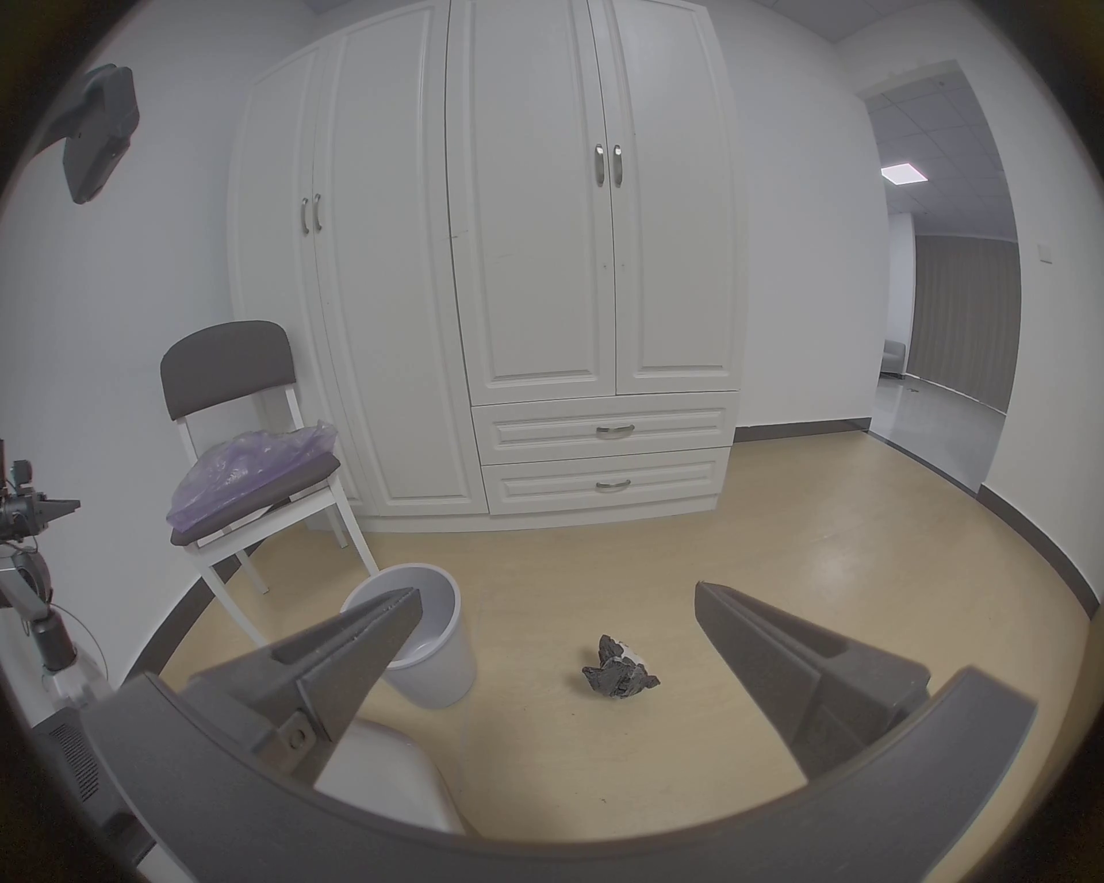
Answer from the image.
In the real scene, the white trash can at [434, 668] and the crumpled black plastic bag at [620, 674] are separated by 11.9 inches, point to point.
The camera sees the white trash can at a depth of 15.1 inches.
